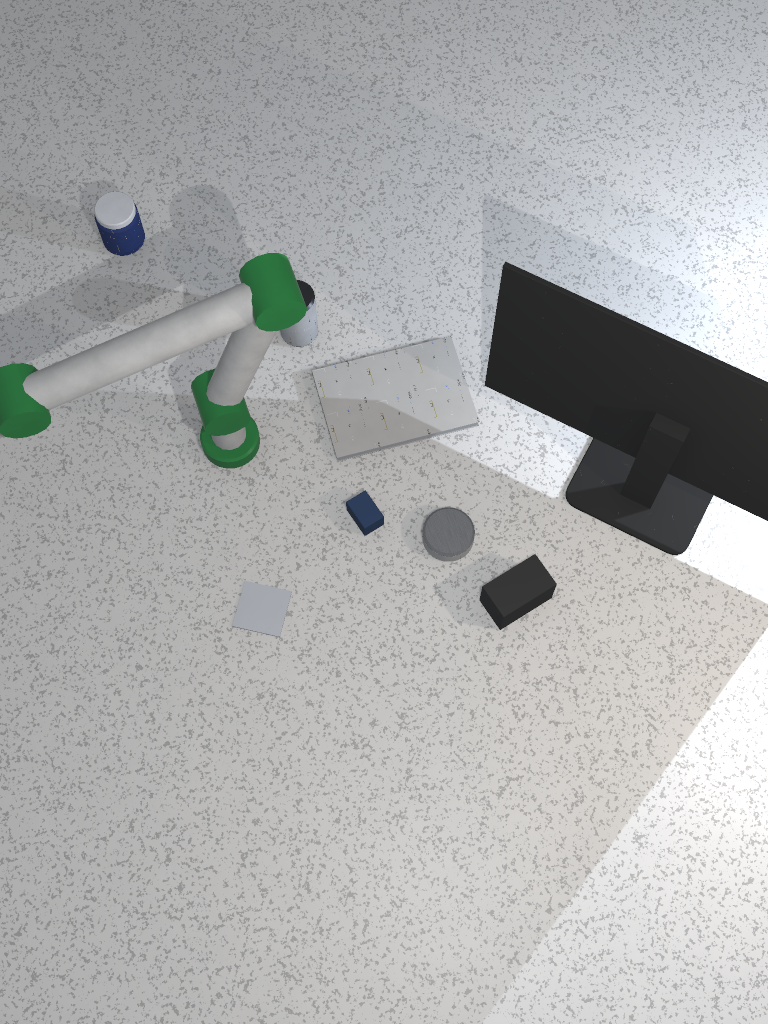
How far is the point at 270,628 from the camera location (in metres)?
2.169

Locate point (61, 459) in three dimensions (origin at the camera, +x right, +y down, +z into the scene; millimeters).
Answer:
(-543, -88, 2280)

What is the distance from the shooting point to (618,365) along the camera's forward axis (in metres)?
1.942

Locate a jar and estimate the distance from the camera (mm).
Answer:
[119, 223], 2331 mm

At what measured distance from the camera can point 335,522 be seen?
2239 mm

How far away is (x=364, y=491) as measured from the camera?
7.273ft

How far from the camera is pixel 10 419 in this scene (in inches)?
74.99

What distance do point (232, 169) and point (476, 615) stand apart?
0.955m

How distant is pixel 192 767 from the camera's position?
2.093 m

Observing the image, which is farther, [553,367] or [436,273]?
[436,273]

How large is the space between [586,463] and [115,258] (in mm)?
913

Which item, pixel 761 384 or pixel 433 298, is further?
pixel 433 298

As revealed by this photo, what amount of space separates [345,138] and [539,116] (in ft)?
1.200

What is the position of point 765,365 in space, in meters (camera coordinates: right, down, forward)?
(0.661, -0.254, 2.342)

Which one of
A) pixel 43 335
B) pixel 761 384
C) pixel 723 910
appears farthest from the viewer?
pixel 43 335

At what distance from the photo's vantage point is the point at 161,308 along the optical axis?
238.4cm

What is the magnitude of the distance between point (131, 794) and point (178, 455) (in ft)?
1.866

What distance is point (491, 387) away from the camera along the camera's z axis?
2.204 meters
